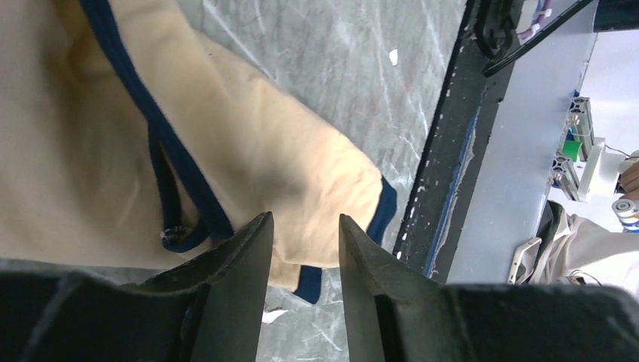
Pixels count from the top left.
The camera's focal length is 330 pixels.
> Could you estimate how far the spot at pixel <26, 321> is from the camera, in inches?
~1.2 inches.
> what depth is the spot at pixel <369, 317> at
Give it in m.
~0.062 metres.
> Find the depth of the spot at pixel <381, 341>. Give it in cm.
~5.6 centimetres.
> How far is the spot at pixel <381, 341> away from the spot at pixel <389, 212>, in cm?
~14.6 centimetres.
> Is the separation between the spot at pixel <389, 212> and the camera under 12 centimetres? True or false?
False.
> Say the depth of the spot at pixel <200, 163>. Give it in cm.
~11.6 centimetres.
